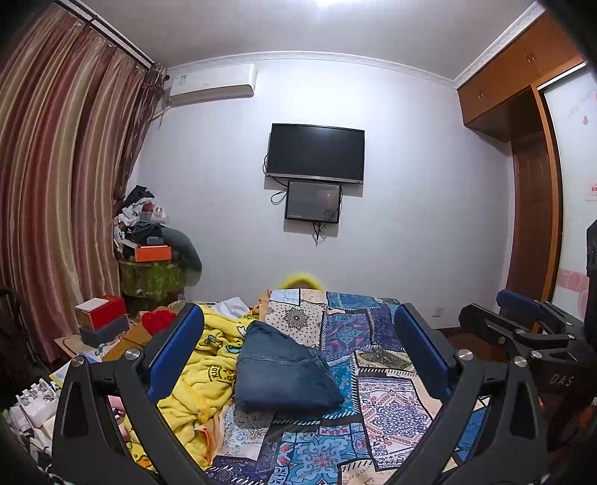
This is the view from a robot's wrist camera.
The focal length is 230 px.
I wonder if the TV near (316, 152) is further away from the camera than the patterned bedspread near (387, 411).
Yes
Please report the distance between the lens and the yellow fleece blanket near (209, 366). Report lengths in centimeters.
Roughly 53.1 centimeters
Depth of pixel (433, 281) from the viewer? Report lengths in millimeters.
Roughly 1753 millimeters
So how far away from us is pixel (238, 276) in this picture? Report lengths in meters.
Roughly 1.828 meters
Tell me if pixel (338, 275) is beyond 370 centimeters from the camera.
No
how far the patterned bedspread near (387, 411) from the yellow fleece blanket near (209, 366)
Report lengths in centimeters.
Roughly 47.8 centimeters
